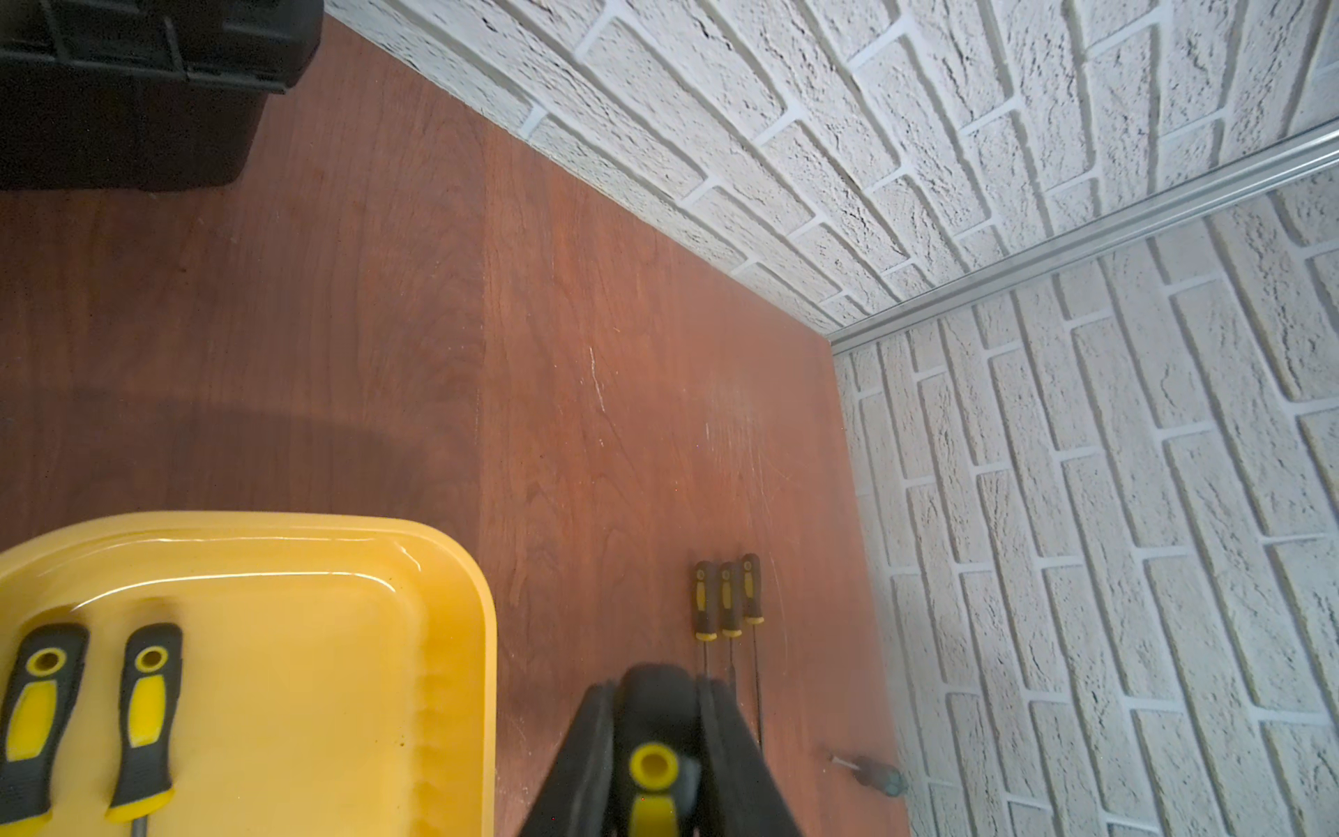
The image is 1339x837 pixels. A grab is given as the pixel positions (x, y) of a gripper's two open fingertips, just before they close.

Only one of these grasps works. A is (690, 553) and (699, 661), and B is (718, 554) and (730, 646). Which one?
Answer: B

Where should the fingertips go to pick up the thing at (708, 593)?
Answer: [[720, 550], [733, 649]]

